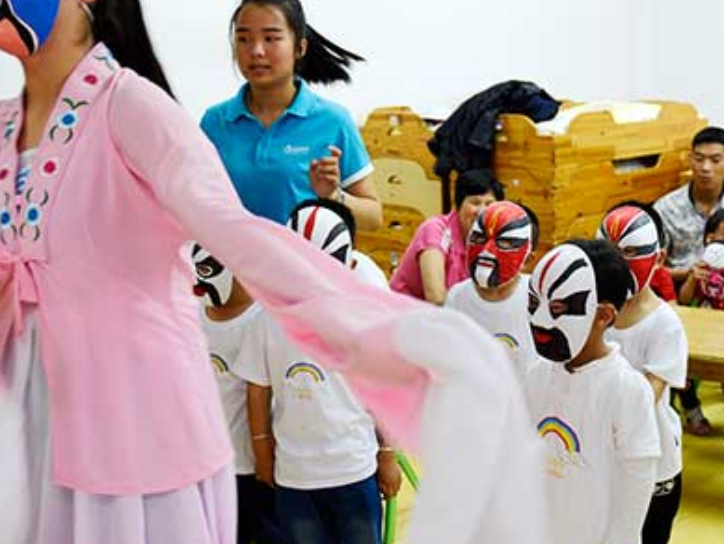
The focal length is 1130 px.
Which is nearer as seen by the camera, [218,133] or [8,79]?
[218,133]

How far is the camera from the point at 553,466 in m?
2.33

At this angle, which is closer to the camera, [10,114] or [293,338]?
[293,338]

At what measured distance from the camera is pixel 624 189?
19.6 feet

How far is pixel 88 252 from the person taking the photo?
4.39ft

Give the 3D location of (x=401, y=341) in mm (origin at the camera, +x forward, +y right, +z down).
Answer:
(1022, 36, 64)

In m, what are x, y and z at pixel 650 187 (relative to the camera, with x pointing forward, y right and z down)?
(6.18, 1.58, -0.46)

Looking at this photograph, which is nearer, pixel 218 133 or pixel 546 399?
pixel 546 399

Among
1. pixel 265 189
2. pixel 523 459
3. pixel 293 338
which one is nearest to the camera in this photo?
pixel 523 459

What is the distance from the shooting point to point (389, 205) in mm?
6075

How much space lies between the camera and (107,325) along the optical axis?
134 cm

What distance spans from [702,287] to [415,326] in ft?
13.8

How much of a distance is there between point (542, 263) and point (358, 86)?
14.3 feet

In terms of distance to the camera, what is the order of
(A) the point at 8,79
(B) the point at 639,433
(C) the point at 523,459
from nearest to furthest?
(C) the point at 523,459 < (B) the point at 639,433 < (A) the point at 8,79

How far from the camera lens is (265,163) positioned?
10.4 feet

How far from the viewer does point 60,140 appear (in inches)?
54.3

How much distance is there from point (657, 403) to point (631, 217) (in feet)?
1.64

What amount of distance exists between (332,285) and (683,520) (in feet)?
10.3

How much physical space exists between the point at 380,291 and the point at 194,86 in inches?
186

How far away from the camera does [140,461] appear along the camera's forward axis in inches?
52.5

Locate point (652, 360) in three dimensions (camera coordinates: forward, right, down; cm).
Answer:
(299, 78, 24)

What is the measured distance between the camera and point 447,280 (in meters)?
3.89

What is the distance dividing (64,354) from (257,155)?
1.89 metres
